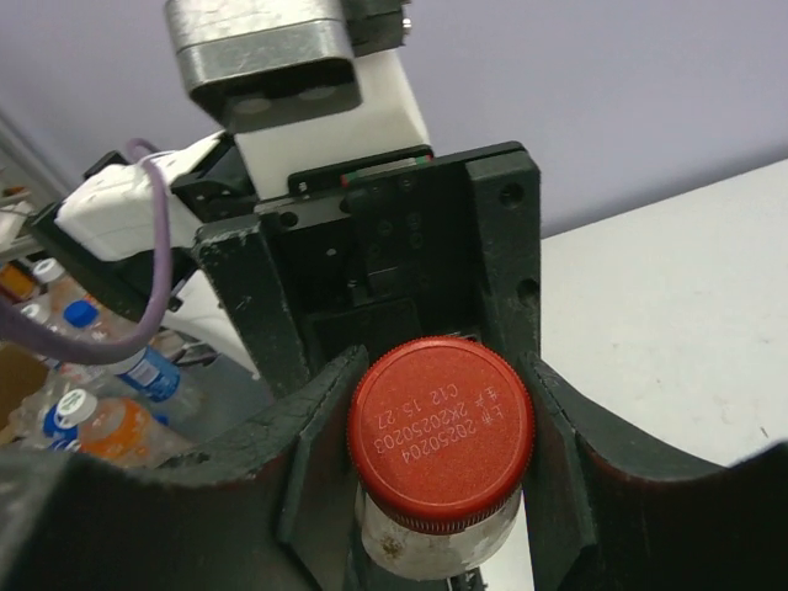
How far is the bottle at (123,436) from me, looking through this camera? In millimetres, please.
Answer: 580 millimetres
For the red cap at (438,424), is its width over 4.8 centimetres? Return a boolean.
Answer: false
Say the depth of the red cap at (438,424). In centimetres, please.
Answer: 10.9 centimetres
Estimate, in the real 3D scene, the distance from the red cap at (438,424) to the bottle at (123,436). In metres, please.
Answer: 0.605 metres
